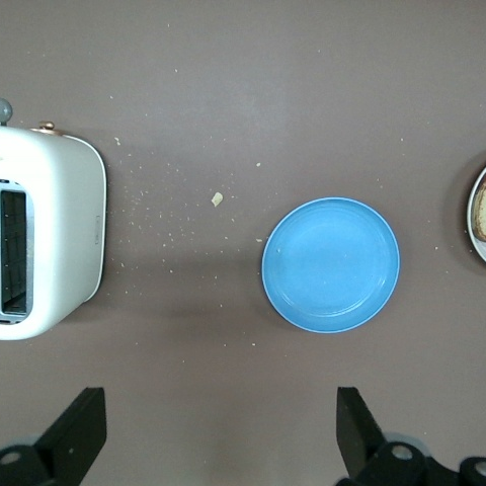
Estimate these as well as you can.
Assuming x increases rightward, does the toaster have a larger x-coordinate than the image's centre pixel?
no

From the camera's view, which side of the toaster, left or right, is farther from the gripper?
left

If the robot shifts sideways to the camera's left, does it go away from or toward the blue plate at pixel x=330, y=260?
away from

